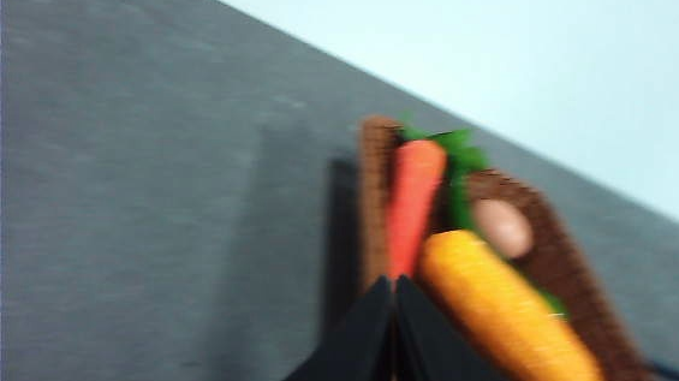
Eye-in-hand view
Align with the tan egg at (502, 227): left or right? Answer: Right!
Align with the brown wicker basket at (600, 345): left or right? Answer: Right!
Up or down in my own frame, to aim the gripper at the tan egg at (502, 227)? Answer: In the gripper's own frame, pointing straight at the tan egg at (502, 227) requires the gripper to move down.
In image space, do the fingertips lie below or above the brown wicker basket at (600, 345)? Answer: In the shot, the fingertips are above the brown wicker basket at (600, 345).
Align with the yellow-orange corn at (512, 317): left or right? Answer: Right!
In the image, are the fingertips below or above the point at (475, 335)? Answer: In the image, the fingertips are above the point at (475, 335).
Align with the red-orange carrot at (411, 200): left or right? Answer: Right!
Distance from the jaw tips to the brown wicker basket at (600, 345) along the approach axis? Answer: Something like 19.7 cm.
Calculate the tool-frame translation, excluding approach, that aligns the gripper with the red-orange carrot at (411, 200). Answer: To line the gripper up with the red-orange carrot at (411, 200) in its own frame, it should move 1.2 cm right and 9.3 cm down.
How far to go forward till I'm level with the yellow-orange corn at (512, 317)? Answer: Around 17.4 cm forward.
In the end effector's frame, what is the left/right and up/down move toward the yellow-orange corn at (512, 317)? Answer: Move the gripper 7.2 cm right and 13.7 cm down.
